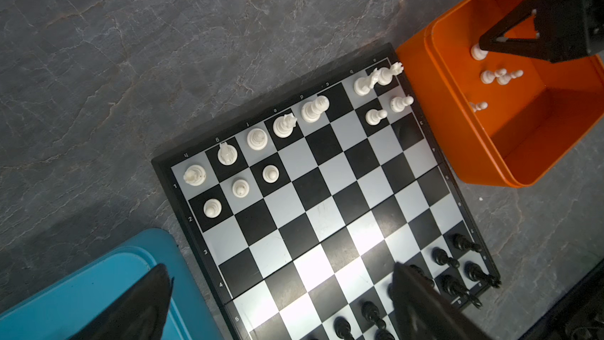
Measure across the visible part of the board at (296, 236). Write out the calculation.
Real span ≈ 27.9 cm
Edge pixels: (206, 279), (447, 165)
Apparent span = √((447 − 206)² + (279 − 165)²) = 267 px
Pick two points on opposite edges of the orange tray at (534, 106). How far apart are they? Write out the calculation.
Real span ≈ 20.8 cm
Edge pixels: (462, 1), (555, 163)
Apparent span = √((555 − 462)² + (163 − 1)²) = 187 px
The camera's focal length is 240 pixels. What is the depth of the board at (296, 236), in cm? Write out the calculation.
Distance = focal length × real span ÷ apparent span = 240 × 27.9 ÷ 267 = 25.1 cm
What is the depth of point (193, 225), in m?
0.22
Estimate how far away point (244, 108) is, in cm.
25.6
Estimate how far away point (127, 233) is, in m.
0.23
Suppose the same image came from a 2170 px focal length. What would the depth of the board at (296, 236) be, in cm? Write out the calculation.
Distance = focal length × real span ÷ apparent span = 2170 × 27.9 ÷ 267 = 226.8 cm
